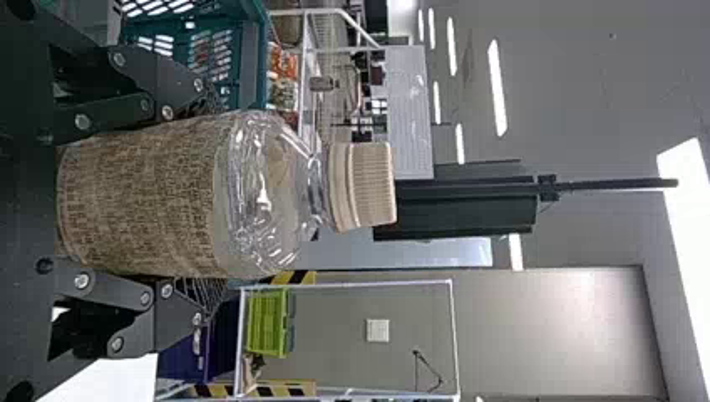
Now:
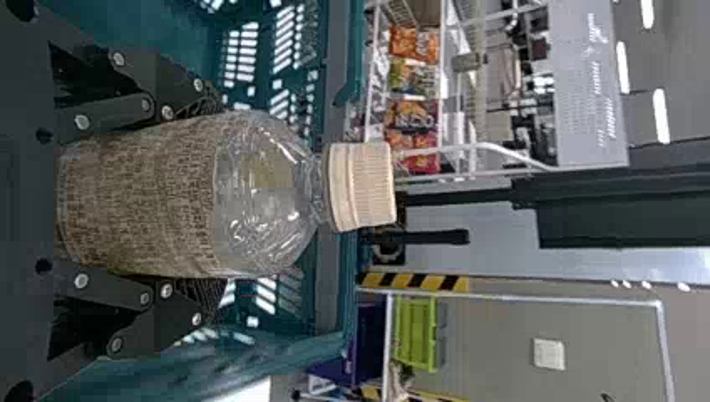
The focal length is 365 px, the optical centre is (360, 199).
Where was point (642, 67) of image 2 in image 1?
[447, 105]
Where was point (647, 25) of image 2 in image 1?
[452, 74]
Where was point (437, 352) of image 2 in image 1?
[287, 339]
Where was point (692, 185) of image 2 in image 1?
[467, 193]
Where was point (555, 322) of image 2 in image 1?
[383, 303]
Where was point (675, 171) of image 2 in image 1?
[459, 183]
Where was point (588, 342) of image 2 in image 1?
[406, 316]
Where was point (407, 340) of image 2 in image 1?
[259, 331]
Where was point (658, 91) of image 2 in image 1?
[458, 125]
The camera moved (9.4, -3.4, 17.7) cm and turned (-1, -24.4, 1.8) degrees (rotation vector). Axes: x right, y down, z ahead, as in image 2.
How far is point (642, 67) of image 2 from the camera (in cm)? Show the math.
Match in image 1: (447, 105)
Lens distortion: small
Without the rotation = (447, 105) rotated by (1, 24.4, -1.8) degrees = (640, 69)
Disparity in x = 640 − 642 = -2 px, too small to triangulate
Estimated depth ≈ 573.5 cm
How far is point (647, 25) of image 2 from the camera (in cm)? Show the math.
Match in image 1: (452, 74)
Lens distortion: small
Without the rotation = (452, 74) rotated by (1, 24.4, -1.8) degrees = (647, 30)
Disparity in y = 30 − 25 = 5 px, too small to triangulate
Estimated depth ≈ 555.7 cm
